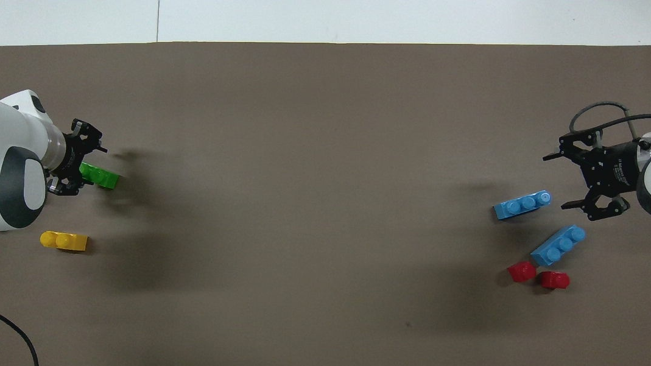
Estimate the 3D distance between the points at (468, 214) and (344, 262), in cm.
27.4
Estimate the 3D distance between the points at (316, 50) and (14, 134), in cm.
57.5
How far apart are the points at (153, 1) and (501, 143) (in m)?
0.816
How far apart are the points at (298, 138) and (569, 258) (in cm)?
60.4
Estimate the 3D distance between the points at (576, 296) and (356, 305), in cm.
44.4
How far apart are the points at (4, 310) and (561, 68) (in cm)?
125.6
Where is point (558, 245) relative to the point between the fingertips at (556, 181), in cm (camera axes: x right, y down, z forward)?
4.8, 11.5, 8.4
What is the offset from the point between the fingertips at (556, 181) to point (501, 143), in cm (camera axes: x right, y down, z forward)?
-3.2, -9.5, 15.6
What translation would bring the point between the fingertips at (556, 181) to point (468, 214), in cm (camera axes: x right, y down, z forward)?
-10.8, 5.5, 14.0
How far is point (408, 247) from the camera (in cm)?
85.2
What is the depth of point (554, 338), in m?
0.836
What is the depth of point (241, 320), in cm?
83.8
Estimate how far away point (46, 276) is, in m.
0.842
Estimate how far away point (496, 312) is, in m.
0.840
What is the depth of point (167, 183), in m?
0.868
